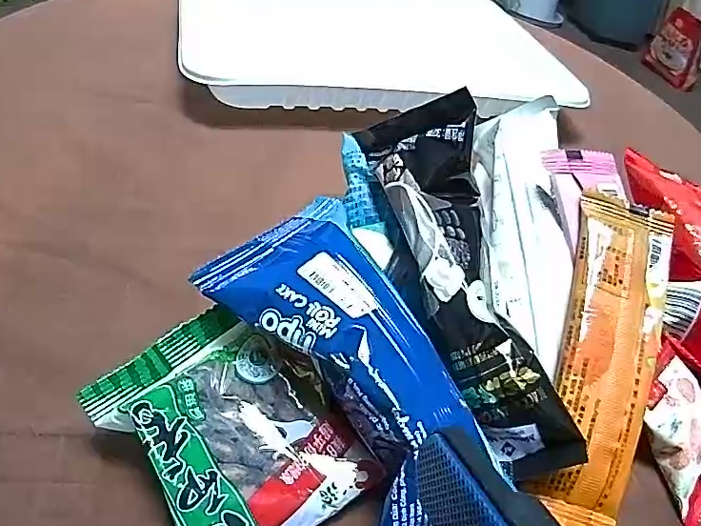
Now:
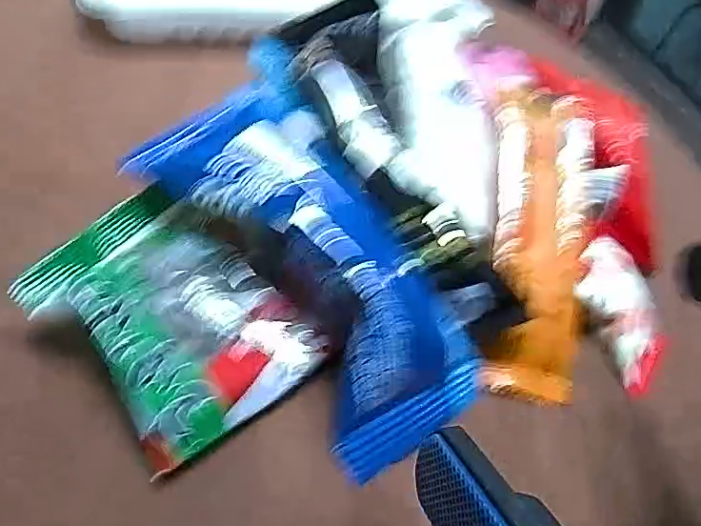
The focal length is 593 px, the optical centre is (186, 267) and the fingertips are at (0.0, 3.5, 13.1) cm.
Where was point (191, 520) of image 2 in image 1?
out of view
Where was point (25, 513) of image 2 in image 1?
out of view
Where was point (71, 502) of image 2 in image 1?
out of view
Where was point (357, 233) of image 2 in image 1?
[419, 369]
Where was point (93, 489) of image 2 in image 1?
out of view
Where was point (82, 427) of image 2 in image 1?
out of view
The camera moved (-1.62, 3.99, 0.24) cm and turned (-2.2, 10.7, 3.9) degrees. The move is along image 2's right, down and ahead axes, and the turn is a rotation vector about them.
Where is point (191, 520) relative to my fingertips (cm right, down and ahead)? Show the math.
Same point in image 1: out of view, so can't triangulate
Depth ≈ 18.5 cm
Right of the camera ≈ 0.2 cm
Down from the camera ≈ 8.4 cm
Offset = (right, down, depth) - fingertips = (0.2, 8.4, 18.5) - (0.0, 3.5, 13.1) = (0.2, 4.9, 5.4) cm
Between the fingers? no
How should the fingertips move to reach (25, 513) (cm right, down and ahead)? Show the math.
Same point in image 1: out of view, so can't triangulate
Depth ≈ 18.2 cm
Right of the camera ≈ -5.4 cm
Down from the camera ≈ 8.3 cm
Offset = (right, down, depth) - fingertips = (-5.4, 8.3, 18.2) - (0.0, 3.5, 13.1) = (-5.4, 4.8, 5.1) cm
Between the fingers? no
